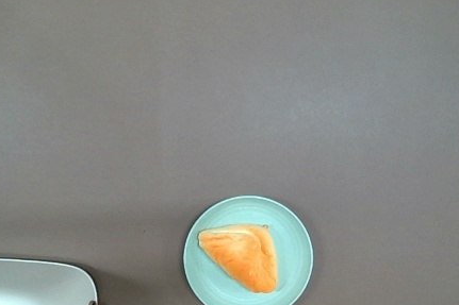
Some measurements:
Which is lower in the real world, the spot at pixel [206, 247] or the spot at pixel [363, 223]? It's the spot at pixel [363, 223].
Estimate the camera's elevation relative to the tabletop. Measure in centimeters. The camera is at 64.1 centimeters.
